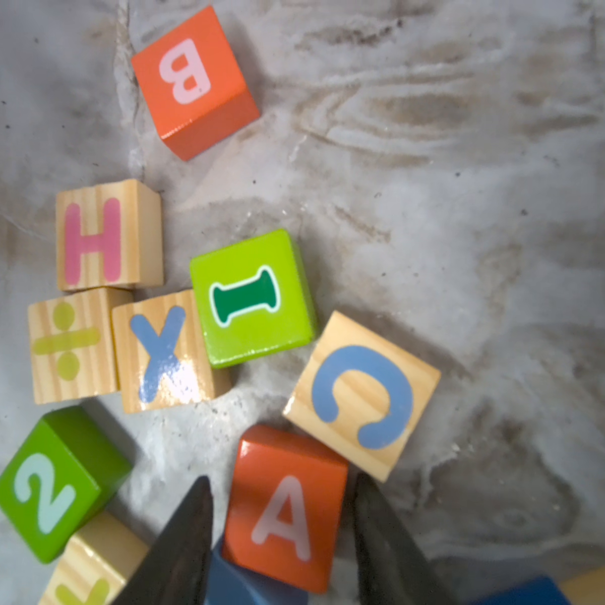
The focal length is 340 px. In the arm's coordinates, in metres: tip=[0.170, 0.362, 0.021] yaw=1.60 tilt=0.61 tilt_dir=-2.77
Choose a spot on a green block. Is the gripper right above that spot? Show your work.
Green block: at (66, 471)
Where the gripper would land: (285, 494)
Error right in the picture ≈ -0.063 m
Error up in the picture ≈ 0.004 m
Picture right, in the arm's axes = (cos(yaw), sin(yaw)) = (cos(1.60), sin(1.60)) = (-0.029, 1.000)
Picture up, in the arm's axes = (-sin(yaw), cos(yaw)) = (-1.000, -0.029)
Move = error right × picture right + error up × picture up = -0.063 × (-0.029, 1.000) + 0.004 × (-1.000, -0.029) = (-0.002, -0.063) m
Target = tip + move = (0.170, 0.362) + (-0.002, -0.063) = (0.168, 0.299) m
Distance to move = √((-0.002)² + (-0.063)²) = 0.063 m
Lined up (within 0.02 m)? 0.063 ≥ 0.02, so no
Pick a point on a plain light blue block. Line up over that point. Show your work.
Plain light blue block: at (235, 581)
Where the gripper would land: (285, 494)
Error right in the picture ≈ -0.011 m
Error up in the picture ≈ -0.018 m
Picture right, in the arm's axes = (cos(yaw), sin(yaw)) = (cos(1.60), sin(1.60)) = (-0.029, 1.000)
Picture up, in the arm's axes = (-sin(yaw), cos(yaw)) = (-1.000, -0.029)
Move = error right × picture right + error up × picture up = -0.011 × (-0.029, 1.000) + (-0.018) × (-1.000, -0.029) = (0.018, -0.010) m
Target = tip + move = (0.170, 0.362) + (0.018, -0.010) = (0.188, 0.352) m
Distance to move = √(0.018² + (-0.010)²) = 0.021 m
Lined up before the move (within 0.02 m)? 0.021 ≥ 0.02, so no
